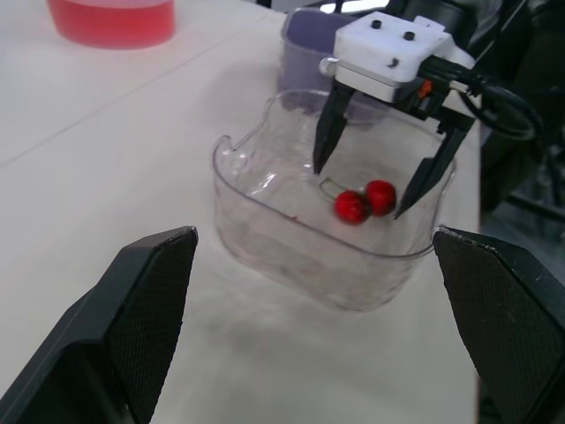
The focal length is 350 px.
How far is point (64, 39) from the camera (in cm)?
46.5
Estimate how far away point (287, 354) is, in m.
0.208
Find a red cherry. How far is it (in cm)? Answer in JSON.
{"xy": [380, 192], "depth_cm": 29.6}
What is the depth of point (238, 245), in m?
0.256
